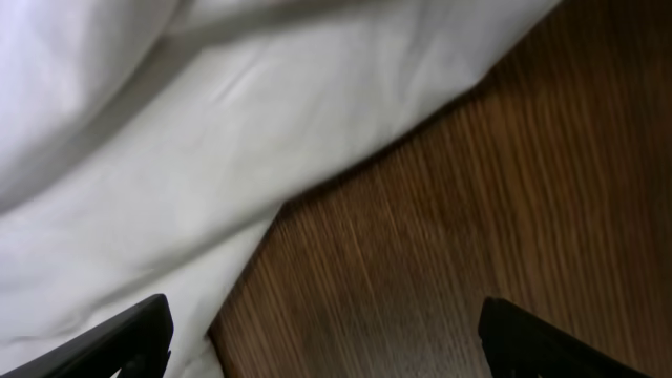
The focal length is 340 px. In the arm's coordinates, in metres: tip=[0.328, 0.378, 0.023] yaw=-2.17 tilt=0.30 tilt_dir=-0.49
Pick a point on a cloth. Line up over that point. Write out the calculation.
Cloth: at (158, 159)
Where the gripper would land: (336, 269)
Gap right in the picture ≈ -0.062 m
Gap up in the picture ≈ 0.041 m
Picture right, in the arm's axes = (cos(yaw), sin(yaw)) = (cos(-2.17), sin(-2.17)) = (-0.564, -0.826)
Picture up, in the arm's axes = (-sin(yaw), cos(yaw)) = (0.826, -0.564)
Move = gap right × picture right + gap up × picture up = -0.062 × (-0.564, -0.826) + 0.041 × (0.826, -0.564) = (0.069, 0.028) m
New position = tip + move = (0.328, 0.378) + (0.069, 0.028) = (0.397, 0.406) m
Distance to move = √(0.069² + 0.028²) = 0.074 m
Lined up before moving (within 0.02 m)? 0.074 ≥ 0.02, so no
